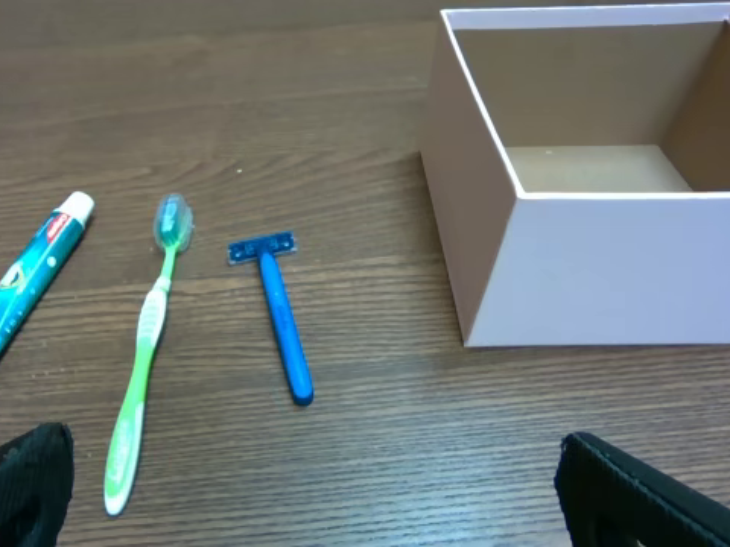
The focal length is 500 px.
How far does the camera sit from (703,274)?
0.241 metres

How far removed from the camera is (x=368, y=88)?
0.455 m

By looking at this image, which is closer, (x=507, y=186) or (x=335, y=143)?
(x=507, y=186)

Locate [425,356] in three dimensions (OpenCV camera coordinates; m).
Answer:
(0.031, 0.043, 0.261)

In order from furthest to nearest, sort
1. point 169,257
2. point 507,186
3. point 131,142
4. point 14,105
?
1. point 14,105
2. point 131,142
3. point 169,257
4. point 507,186

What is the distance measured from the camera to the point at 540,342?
26.6cm

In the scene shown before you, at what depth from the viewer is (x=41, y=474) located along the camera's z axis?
0.080m

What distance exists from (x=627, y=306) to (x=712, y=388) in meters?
0.057

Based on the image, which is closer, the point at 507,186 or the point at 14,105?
the point at 507,186

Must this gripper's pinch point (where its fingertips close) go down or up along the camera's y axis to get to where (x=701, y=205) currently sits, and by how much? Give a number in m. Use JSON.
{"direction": "up", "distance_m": 0.061}

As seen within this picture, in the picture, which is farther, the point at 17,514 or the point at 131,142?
the point at 131,142

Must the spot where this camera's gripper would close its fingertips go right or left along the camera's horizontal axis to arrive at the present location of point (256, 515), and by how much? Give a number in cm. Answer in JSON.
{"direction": "left", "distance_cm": 3.7}

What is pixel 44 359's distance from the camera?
248 millimetres

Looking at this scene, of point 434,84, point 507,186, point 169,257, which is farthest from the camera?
point 434,84

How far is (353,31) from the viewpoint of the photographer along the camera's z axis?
0.542 metres

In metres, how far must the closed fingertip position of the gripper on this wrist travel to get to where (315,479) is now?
0.133

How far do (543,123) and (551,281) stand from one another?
193mm

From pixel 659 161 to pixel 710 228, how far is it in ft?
0.640

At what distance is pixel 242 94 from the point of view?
0.444 m

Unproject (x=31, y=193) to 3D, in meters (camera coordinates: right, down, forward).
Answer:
(-0.245, -0.059, 0.341)

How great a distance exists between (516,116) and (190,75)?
30.5cm

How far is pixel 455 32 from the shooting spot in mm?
328

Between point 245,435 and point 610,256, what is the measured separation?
0.604ft

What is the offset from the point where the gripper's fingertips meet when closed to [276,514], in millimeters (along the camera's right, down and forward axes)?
(-28, 67, 109)

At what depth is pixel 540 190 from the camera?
358 millimetres

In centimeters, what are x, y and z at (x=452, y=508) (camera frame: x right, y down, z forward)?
(3.6, 9.9, 21.0)

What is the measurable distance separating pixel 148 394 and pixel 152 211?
14.4cm
